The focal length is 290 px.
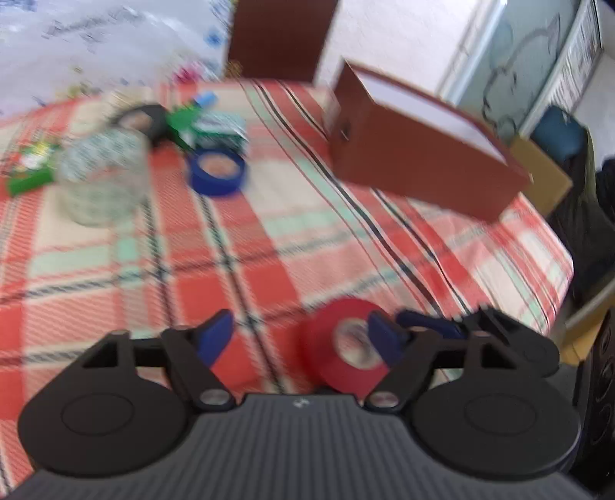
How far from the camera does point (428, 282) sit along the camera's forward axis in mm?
240

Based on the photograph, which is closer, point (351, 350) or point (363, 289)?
point (351, 350)

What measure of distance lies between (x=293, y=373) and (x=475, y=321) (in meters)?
0.149

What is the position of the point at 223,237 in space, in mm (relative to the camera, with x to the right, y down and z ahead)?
(-56, -9, 209)

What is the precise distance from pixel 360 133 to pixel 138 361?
0.807ft

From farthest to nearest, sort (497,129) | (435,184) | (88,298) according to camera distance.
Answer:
(497,129), (435,184), (88,298)

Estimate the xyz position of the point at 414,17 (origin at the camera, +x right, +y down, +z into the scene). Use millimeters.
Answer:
(276, -552, 473)

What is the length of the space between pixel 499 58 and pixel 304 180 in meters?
0.984

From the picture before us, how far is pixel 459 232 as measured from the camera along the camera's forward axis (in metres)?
0.310

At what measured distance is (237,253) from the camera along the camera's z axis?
8.02 inches

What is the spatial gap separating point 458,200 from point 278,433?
35.2cm

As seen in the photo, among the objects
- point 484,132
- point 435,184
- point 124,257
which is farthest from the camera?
point 484,132

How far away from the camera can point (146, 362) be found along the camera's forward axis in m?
0.082

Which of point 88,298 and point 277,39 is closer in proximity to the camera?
point 88,298

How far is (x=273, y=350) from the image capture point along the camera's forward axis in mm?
165

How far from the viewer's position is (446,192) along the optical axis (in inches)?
12.02

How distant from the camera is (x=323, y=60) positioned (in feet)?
1.639

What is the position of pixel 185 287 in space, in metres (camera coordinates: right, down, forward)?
(-0.073, 0.024, 0.174)

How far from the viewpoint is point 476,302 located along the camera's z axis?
24.0 cm

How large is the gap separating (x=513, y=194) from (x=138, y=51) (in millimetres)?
592

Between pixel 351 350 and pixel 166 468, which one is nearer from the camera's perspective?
pixel 166 468

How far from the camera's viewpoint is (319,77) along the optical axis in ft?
1.739

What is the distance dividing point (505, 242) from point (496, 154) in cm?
13.8
